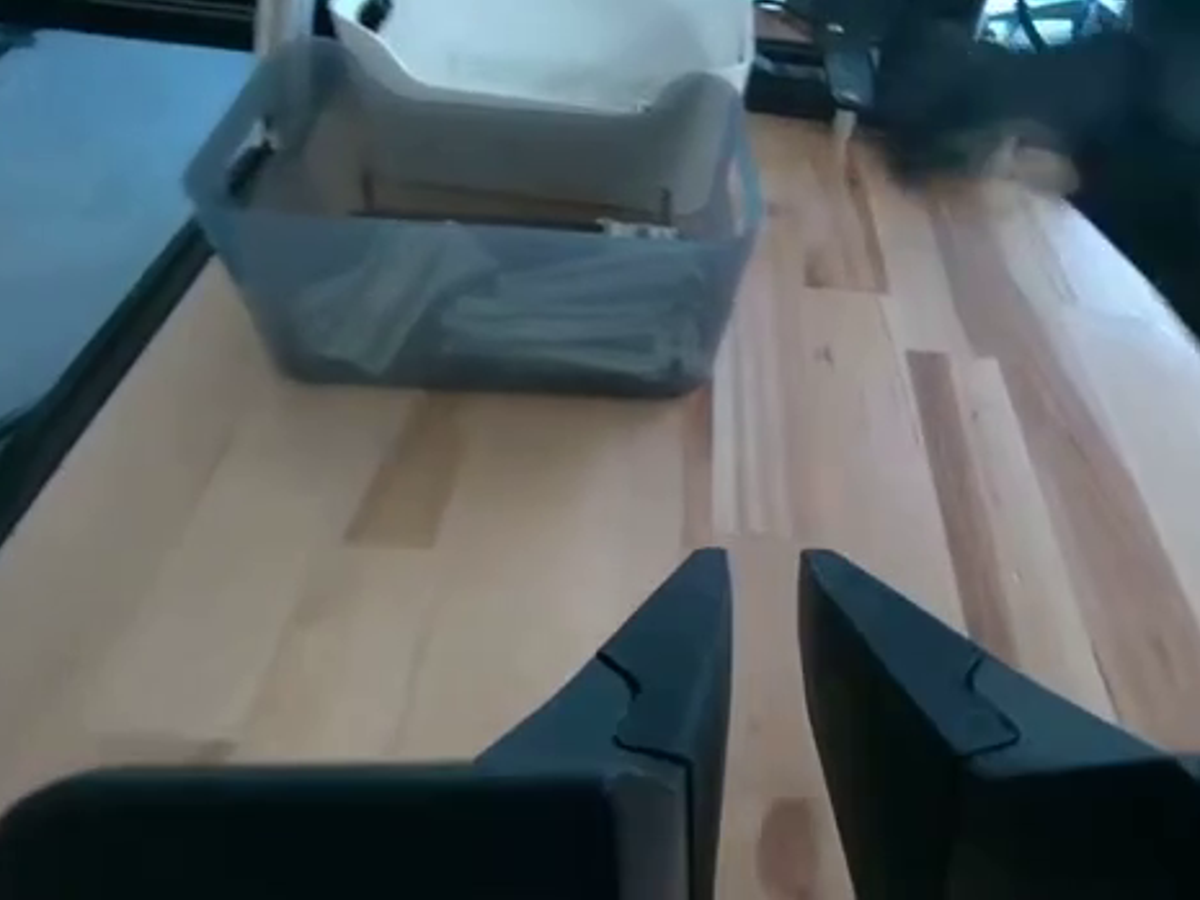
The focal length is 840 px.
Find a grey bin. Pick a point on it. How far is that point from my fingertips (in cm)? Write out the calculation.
Where the fingertips would meet: pixel (775, 582), depth: about 10.9 cm
Grey bin: pixel (476, 246), depth: about 28.5 cm
Forward = object depth - fingertip depth = 28.5 - 10.9 = 17.6 cm
Right of the fingertips: about -8.5 cm
Down from the fingertips: about -8.5 cm
Total distance = sqrt(forward^2 + right^2 + down^2) = sqrt(17.6^2 + (-8.5)^2 + (-8.5)^2) = 21.3 cm
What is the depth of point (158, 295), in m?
0.35
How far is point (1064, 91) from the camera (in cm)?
19.2
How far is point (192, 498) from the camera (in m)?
0.28
